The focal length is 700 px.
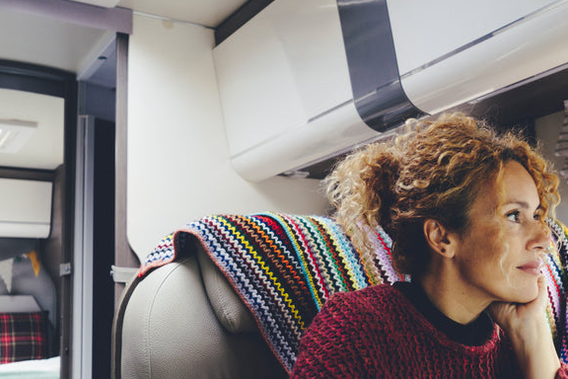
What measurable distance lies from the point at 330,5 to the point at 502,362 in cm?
132

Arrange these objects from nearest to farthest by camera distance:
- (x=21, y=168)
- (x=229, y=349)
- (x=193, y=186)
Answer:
(x=229, y=349) → (x=193, y=186) → (x=21, y=168)

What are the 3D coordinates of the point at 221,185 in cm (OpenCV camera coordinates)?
(-23, -1, 270)

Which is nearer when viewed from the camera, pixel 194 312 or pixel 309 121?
pixel 194 312

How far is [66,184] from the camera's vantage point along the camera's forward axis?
10.2 feet

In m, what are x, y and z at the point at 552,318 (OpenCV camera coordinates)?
(0.73, 0.35, 1.80)

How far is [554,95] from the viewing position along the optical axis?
1970 millimetres

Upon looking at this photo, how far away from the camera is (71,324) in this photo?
2.91 m

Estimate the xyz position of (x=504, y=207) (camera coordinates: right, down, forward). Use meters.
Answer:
(0.38, 0.03, 1.19)

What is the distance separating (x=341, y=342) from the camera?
3.50 ft

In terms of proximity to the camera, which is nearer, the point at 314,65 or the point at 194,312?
the point at 194,312

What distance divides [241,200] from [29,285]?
7.63 feet

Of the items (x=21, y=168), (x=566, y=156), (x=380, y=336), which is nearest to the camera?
(x=380, y=336)

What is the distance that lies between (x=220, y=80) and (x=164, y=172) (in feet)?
1.41

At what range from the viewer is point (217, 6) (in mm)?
2652

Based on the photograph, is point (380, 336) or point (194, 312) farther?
point (194, 312)

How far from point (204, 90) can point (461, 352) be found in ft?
6.12

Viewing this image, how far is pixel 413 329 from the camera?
1.10 m

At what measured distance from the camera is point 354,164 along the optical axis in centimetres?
144

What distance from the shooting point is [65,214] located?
309 centimetres

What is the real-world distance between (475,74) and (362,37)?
1.49ft

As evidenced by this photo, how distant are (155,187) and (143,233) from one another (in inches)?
6.7

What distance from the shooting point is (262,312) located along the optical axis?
1610 millimetres
